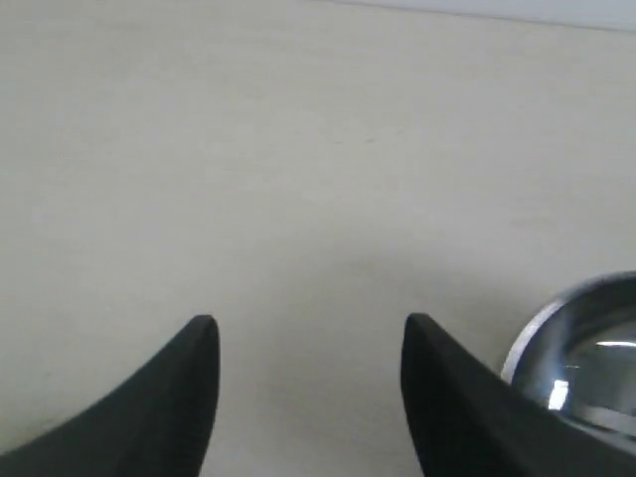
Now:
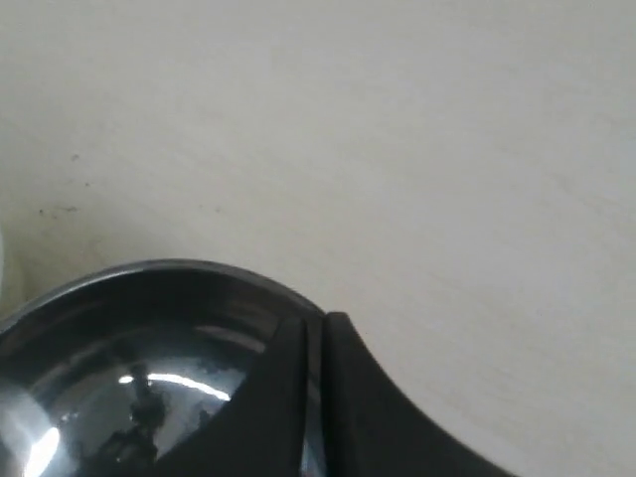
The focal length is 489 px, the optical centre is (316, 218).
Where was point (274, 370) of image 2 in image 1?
on the gripper
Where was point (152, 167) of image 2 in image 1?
[108, 360]
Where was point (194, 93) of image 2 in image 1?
[129, 290]
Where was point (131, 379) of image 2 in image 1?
out of view
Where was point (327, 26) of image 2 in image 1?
[218, 208]
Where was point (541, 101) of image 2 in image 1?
[383, 228]
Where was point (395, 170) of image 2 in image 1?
[290, 310]
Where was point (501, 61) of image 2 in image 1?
[349, 203]
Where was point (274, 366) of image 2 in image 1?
on the gripper
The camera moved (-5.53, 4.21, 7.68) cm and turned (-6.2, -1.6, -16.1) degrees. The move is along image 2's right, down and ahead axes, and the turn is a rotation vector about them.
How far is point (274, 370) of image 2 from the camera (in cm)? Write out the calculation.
Match in image 1: it moves with the camera, so can't triangulate
Depth ≈ 8.8 cm
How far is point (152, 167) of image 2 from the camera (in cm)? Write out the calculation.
Match in image 1: (108, 360)
Lens distortion: small
Without the rotation = (108, 360) rotated by (6.2, 1.6, 16.1) degrees = (105, 245)
Disparity in y = 245 − 167 = 78 px
Pixels from centre = 245 − 218 = 27 px
Depth = (focal length × move down − pixels from centre × move ahead) / disparity = (489 × 4.21 − 27 × 7.68) / 78 = (2058.69 − 207.36) / 78 = 1851.33 / 78 = 23.7 cm
